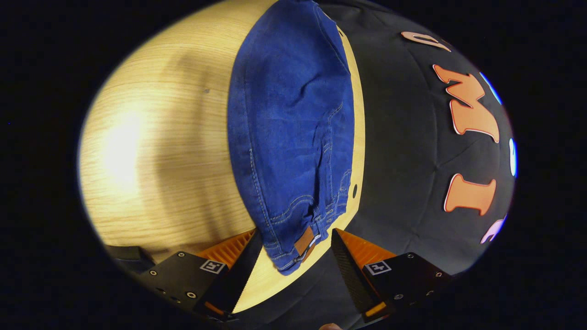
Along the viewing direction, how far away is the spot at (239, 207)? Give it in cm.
Roughly 11.4 cm
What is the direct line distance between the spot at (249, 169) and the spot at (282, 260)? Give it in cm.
Roughly 13.8 cm
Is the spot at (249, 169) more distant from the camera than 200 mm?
No
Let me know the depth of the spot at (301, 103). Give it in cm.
Roughly 15.2 cm
